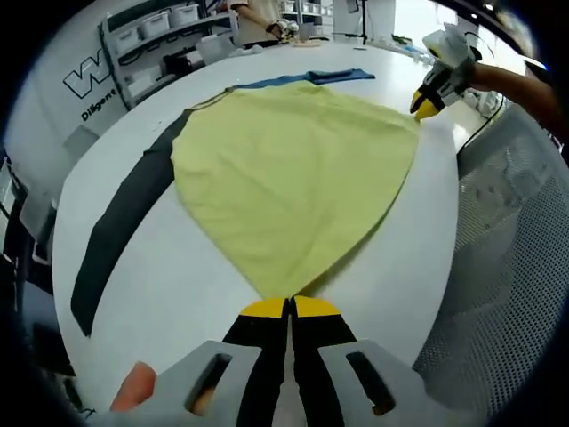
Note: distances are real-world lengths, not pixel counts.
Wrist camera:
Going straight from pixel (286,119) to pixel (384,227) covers 202 mm.
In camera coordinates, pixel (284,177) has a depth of 191 mm.
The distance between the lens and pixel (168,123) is 330 mm.
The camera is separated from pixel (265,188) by 184 mm.
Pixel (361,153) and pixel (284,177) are 98 mm apart.
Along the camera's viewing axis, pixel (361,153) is 204 mm out.
